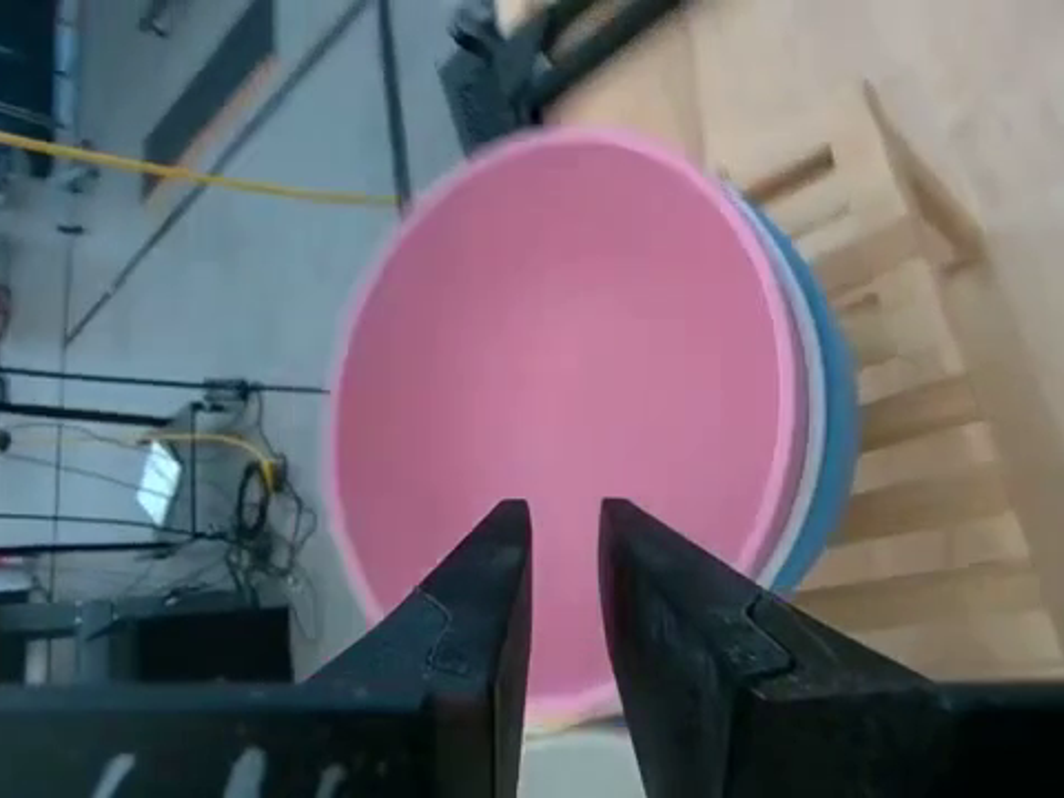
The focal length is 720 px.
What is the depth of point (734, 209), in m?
0.172
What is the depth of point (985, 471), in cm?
20.0
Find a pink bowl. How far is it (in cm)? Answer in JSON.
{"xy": [561, 380], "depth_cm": 24.0}
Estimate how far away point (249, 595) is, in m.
2.486
